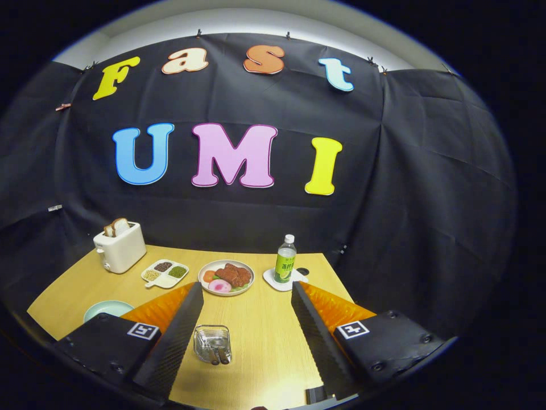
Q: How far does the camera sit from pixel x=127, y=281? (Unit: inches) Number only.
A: 18.6
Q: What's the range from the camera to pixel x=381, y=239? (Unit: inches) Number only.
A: 33.8
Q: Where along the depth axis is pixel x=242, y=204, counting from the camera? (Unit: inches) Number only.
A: 32.4
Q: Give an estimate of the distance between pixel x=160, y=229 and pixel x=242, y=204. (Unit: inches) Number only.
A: 17.1
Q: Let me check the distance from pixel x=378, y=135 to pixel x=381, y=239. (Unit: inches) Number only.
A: 24.7
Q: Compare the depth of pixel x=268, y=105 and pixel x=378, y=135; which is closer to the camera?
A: pixel x=268, y=105
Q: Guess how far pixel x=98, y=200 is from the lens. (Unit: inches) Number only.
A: 26.3
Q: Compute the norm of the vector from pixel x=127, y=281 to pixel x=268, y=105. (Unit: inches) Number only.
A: 39.0
